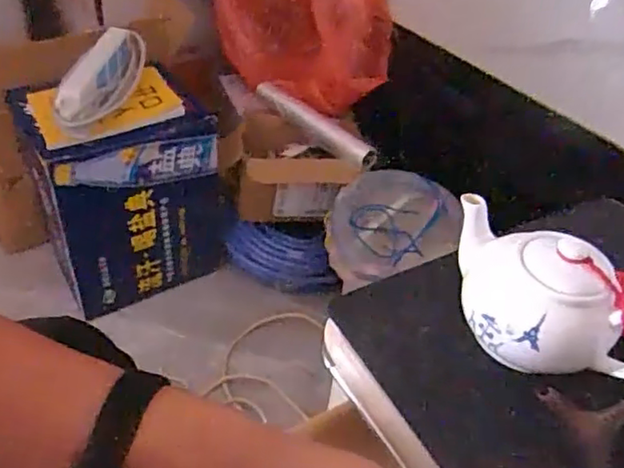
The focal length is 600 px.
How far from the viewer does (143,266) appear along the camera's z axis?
933 millimetres

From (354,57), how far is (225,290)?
45.0 cm

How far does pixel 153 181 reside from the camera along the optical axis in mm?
840

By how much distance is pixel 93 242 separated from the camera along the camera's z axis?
87.3cm

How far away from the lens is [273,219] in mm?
1011

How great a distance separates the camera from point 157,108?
83.6cm

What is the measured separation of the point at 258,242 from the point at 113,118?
32.1 centimetres

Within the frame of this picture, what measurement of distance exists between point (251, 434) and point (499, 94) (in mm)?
687

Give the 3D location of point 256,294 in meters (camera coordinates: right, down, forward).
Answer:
(-0.098, 0.101, 1.011)

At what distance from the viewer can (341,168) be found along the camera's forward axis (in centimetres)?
93.8

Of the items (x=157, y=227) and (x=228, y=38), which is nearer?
(x=157, y=227)

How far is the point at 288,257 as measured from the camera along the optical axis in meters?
0.984

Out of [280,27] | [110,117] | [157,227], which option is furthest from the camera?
[280,27]

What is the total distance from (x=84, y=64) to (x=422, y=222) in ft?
1.692

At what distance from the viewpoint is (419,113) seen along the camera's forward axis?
91.7 centimetres

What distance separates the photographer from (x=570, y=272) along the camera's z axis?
0.449 m

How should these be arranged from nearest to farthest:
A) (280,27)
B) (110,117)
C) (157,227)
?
(110,117), (157,227), (280,27)

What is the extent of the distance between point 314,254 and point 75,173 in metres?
0.396

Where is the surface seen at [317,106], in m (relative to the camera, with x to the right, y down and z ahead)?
(0.005, -0.221, 1.026)

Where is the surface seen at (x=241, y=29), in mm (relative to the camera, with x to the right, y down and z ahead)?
(-141, -398, 1134)

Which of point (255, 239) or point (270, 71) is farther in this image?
point (270, 71)

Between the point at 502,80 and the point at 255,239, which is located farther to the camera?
the point at 255,239

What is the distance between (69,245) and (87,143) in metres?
0.179
